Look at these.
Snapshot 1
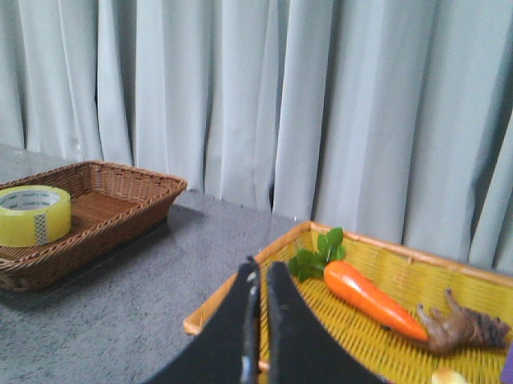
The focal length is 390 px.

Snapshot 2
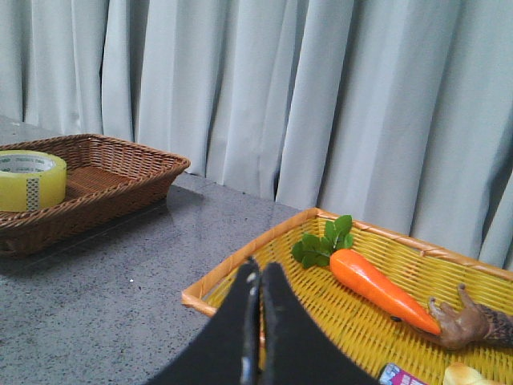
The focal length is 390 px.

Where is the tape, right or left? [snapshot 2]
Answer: left
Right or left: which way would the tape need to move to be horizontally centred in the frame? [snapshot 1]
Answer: right
